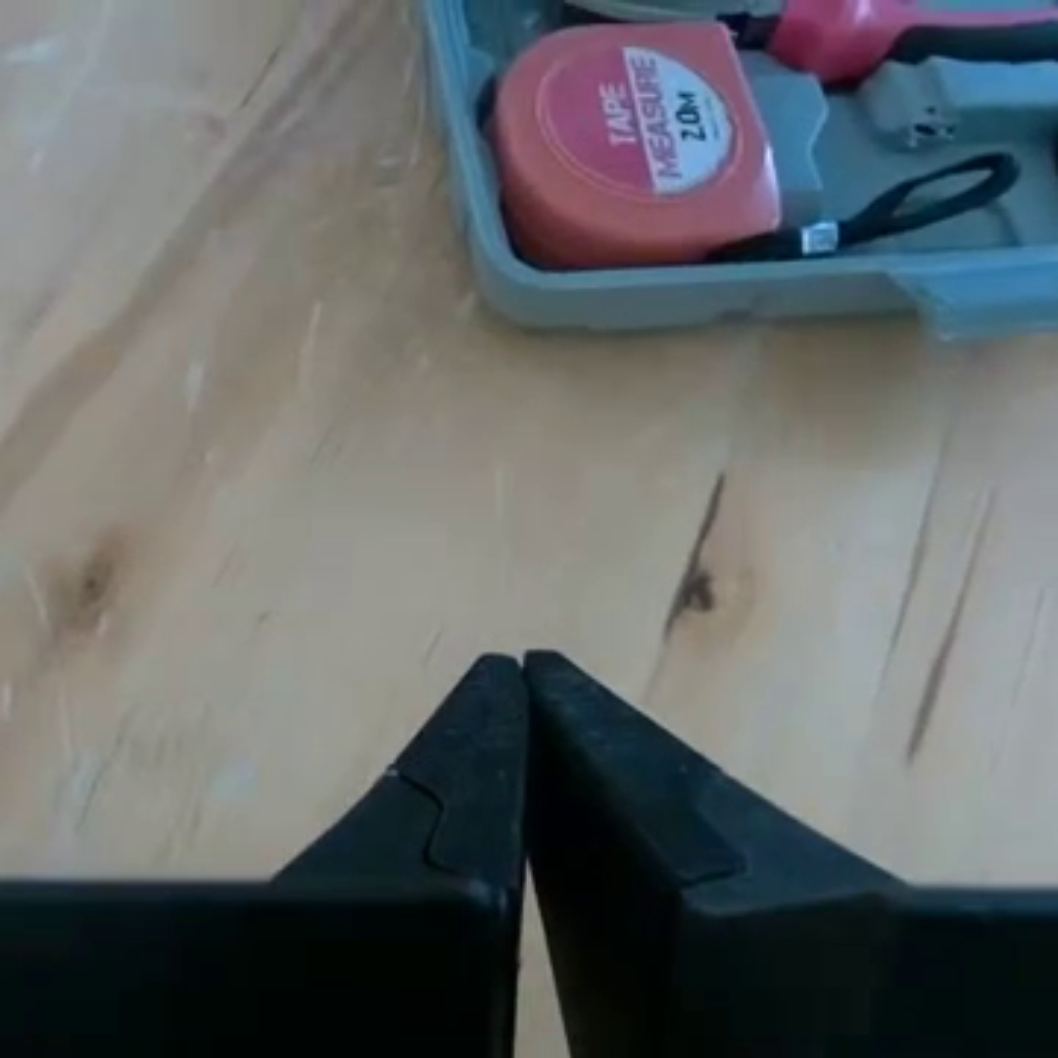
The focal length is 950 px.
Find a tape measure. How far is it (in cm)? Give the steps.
Pixel: (639, 180)
Edges: (499, 153), (766, 137)
Span in pixels = sqrt((766 - 499)^2 + (153 - 137)^2) = 267 px
Actual span ≈ 5.8 cm
Depth = focal length * actual span / span in pixels = 950 * 5.8 / 267 = 20.6 cm
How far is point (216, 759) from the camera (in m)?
0.170
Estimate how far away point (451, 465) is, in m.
0.195
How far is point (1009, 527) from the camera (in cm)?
20.4
